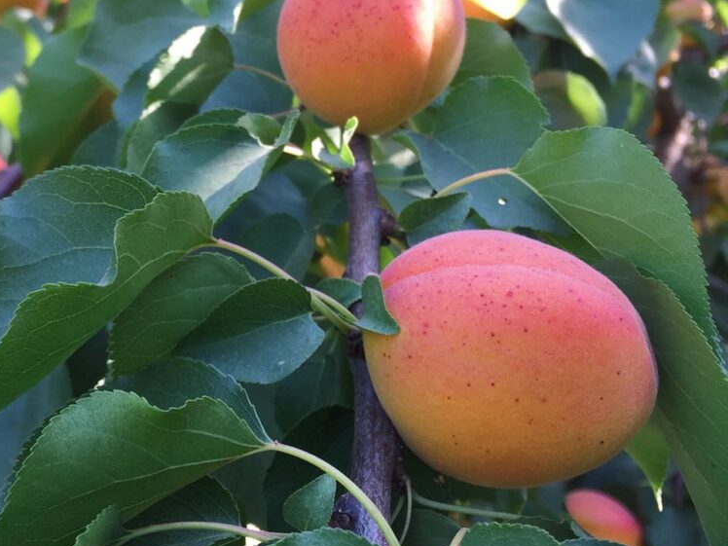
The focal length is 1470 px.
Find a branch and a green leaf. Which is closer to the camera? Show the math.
Branch: pixel (367, 406), depth ~ 29.7 cm
Green leaf: pixel (101, 477), depth ~ 25.4 cm
Compare the depths: 25.4 < 29.7
Closer: green leaf
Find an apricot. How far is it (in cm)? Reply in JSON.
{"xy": [510, 360], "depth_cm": 26.6}
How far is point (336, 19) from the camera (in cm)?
33.8
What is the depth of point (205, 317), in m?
0.304
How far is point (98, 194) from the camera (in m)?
0.305
